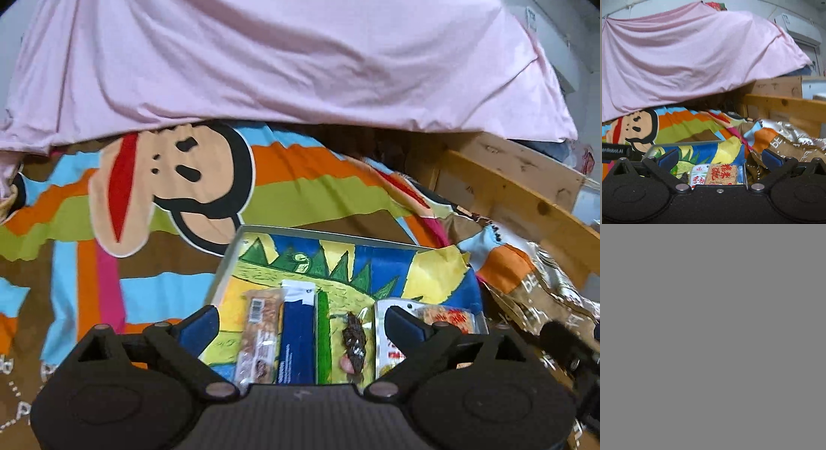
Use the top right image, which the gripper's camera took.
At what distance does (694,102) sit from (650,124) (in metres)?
0.288

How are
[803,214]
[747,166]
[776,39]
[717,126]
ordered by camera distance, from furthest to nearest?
[776,39] → [717,126] → [747,166] → [803,214]

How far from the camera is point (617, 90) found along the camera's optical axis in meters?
0.644

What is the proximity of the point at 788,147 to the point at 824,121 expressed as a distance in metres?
0.120

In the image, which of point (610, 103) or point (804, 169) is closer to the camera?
point (804, 169)

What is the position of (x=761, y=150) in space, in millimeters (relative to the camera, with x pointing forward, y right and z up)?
(325, 130, -106)

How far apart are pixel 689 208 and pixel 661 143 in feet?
1.540

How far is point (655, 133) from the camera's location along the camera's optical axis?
514 mm

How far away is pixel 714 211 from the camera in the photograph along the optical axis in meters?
0.039

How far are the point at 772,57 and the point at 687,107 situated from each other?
520mm

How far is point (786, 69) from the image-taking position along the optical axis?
0.539 m

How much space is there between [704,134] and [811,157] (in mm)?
369

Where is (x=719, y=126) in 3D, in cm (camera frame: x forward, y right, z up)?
(52.8, 2.4, -6.1)

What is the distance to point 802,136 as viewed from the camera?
0.267 metres

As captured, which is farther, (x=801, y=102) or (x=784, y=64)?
(x=784, y=64)

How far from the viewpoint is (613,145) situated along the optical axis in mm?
118

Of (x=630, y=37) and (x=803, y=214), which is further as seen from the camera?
(x=630, y=37)

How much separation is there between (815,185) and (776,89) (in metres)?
0.470

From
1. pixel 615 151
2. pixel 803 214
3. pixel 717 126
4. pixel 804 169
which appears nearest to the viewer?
pixel 803 214

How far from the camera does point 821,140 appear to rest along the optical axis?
0.726 feet

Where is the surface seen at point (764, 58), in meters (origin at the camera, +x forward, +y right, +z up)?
(0.571, 0.248, 0.272)

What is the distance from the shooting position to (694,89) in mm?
618

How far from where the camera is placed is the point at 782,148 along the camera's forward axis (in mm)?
287
